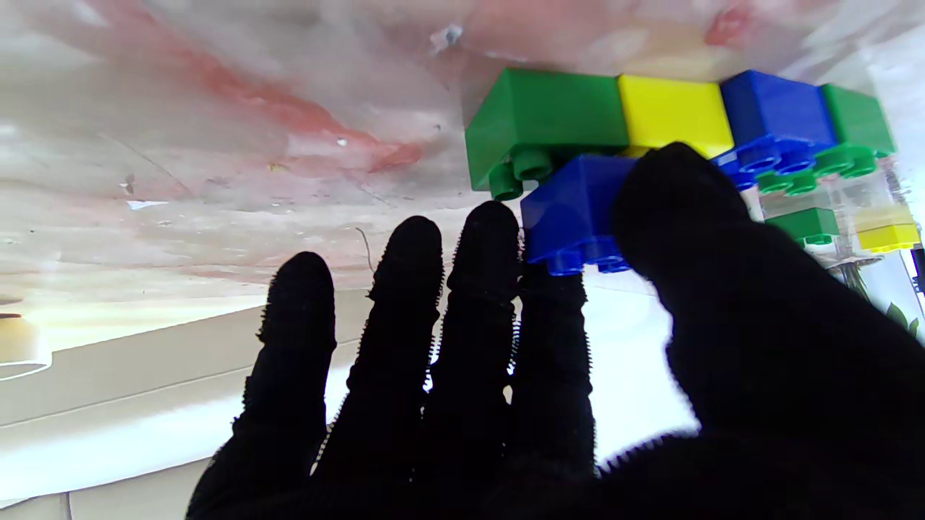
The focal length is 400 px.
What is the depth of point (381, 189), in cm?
16.5
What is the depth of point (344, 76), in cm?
9.2
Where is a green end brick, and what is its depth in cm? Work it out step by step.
Location: (547, 120)
Endpoints: (530, 71), (552, 172)
Size in the image = sqrt((552 - 530)^2 + (172 - 71)^2) = 103 px
Real size: about 2.5 cm
Depth = focal length * real size / size in the image = 400 * 2.5 / 103 = 9.7 cm
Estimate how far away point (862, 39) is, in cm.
9.6
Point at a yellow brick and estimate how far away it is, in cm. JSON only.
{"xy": [673, 109], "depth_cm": 10.4}
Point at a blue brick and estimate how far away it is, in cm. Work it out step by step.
Location: (566, 206)
Endpoints: (573, 274), (579, 156)
Size in the image = sqrt((579 - 573)^2 + (274 - 156)^2) = 118 px
Real size: about 3.0 cm
Depth = focal length * real size / size in the image = 400 * 3.0 / 118 = 10.2 cm
